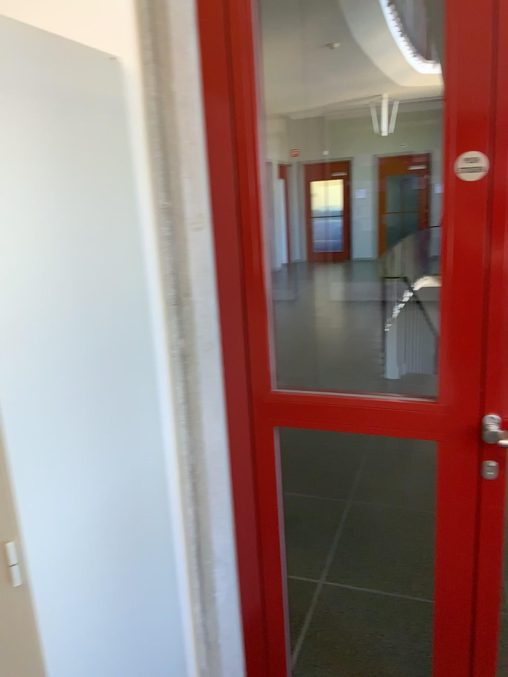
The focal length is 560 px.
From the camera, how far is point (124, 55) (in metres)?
1.32

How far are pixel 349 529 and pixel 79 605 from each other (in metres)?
1.83

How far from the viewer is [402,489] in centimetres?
308

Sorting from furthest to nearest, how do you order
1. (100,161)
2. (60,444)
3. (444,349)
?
(444,349), (100,161), (60,444)

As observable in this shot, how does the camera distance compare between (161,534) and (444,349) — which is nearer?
(444,349)

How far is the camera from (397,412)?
1358mm

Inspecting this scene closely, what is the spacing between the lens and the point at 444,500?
1.37 m

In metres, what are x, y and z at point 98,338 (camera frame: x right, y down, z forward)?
(-0.33, 0.02, 1.20)

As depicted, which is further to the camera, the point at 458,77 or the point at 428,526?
the point at 428,526

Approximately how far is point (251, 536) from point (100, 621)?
499 millimetres

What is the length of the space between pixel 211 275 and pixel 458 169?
61 cm

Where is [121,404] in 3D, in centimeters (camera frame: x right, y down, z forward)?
(-30, 17, 129)

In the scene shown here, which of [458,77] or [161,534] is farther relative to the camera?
[161,534]

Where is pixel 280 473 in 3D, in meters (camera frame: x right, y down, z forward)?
(0.08, 0.40, 1.59)

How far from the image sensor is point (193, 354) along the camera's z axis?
4.68ft

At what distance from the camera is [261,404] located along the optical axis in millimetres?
1473

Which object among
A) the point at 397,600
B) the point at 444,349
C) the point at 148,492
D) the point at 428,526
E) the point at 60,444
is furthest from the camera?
the point at 428,526

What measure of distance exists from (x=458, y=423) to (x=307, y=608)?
128cm

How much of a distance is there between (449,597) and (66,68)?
1.49 metres

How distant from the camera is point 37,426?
104 cm

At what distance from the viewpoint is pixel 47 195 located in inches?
41.1

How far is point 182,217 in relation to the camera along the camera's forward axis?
4.48 feet

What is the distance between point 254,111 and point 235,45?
15 centimetres
